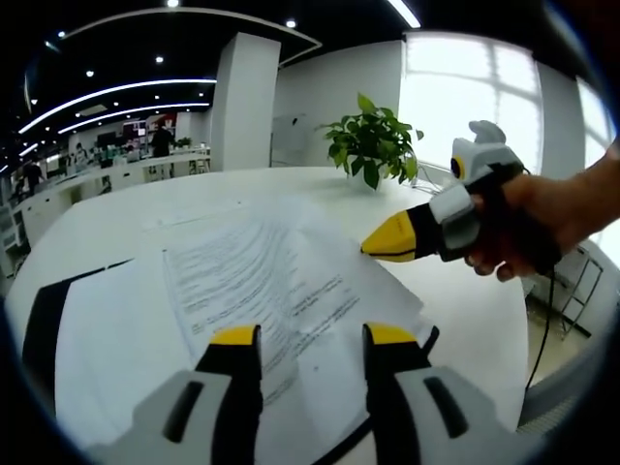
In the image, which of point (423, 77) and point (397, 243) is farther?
point (423, 77)

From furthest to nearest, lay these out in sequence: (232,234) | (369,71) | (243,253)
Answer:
(369,71) > (232,234) > (243,253)

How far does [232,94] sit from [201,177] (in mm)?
2081

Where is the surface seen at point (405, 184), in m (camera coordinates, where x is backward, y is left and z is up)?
(-1.063, -0.534, 0.276)

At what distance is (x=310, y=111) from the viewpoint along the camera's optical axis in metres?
2.82

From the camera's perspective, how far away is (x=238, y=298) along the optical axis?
178 millimetres

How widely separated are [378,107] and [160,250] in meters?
2.67

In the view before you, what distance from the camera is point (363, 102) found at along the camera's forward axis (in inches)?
27.21

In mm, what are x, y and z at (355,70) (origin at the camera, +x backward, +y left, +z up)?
(-2156, -602, 2289)

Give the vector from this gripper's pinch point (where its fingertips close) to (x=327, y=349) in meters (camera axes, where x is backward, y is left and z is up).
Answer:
(-0.022, -0.008, -0.031)

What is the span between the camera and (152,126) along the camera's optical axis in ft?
13.73

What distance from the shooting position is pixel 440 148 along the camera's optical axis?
1760 mm

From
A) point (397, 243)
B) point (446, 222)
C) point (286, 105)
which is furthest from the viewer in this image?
point (286, 105)

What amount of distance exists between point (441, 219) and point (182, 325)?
223 millimetres

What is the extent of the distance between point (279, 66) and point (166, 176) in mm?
3319

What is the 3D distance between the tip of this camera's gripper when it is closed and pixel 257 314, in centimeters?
7.3

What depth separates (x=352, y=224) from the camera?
1.349 ft

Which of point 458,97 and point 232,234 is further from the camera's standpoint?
point 458,97

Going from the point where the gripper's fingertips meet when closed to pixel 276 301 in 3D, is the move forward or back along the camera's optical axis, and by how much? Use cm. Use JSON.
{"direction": "forward", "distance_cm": 6.7}

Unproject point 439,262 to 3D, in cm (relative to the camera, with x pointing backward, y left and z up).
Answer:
(-29.7, -21.7, -5.0)

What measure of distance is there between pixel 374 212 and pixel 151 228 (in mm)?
512

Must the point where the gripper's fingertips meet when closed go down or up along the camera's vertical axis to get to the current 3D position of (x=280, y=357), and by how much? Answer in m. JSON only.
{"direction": "down", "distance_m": 0.033}

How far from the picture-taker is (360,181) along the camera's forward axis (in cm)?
69.3

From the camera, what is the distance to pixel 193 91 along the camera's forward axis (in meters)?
4.28

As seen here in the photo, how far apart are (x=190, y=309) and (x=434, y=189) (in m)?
1.38

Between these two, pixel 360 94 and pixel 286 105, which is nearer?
pixel 360 94

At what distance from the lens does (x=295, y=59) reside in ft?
9.25
